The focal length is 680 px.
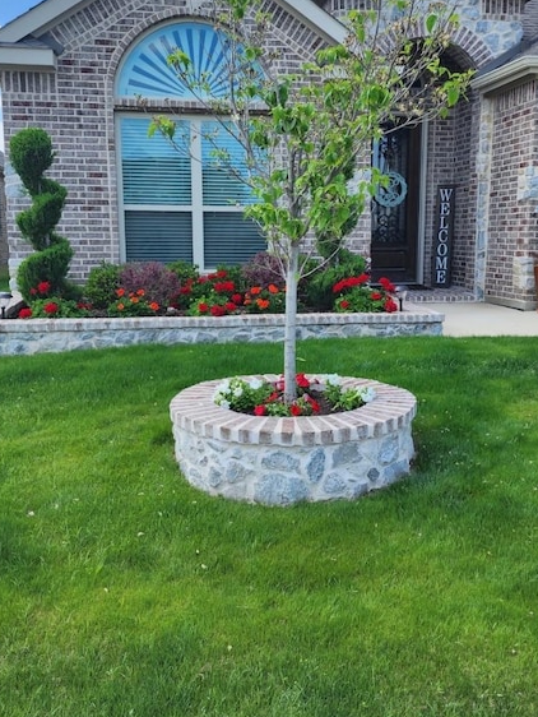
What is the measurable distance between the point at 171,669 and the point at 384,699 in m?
0.70

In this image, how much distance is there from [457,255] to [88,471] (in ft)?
28.4

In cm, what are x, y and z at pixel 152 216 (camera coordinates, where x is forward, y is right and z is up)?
(884, -152, 186)

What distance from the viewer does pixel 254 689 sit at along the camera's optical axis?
7.20 feet

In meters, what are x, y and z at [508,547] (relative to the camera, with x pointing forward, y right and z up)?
(3.02, 1.06, -0.84)

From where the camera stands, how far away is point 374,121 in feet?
11.3

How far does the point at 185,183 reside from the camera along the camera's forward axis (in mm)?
8808

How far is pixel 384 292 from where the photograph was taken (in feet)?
24.5

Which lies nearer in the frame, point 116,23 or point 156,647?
point 156,647

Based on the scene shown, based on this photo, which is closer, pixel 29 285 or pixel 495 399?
pixel 495 399

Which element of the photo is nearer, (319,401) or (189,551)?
(189,551)

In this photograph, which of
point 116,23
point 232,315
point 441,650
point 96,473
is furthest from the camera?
point 116,23

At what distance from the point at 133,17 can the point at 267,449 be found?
22.8 feet

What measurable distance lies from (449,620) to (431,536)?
637mm

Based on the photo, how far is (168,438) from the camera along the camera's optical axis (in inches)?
169

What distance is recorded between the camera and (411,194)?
37.0 ft

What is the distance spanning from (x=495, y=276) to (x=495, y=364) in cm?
456

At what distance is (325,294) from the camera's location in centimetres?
741

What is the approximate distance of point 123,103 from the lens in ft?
27.6

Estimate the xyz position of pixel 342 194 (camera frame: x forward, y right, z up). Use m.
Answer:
(3.35, 0.37, 0.82)

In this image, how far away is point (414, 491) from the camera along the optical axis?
354cm

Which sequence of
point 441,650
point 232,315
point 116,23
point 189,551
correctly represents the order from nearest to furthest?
1. point 441,650
2. point 189,551
3. point 232,315
4. point 116,23

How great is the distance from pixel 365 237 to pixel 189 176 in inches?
97.1
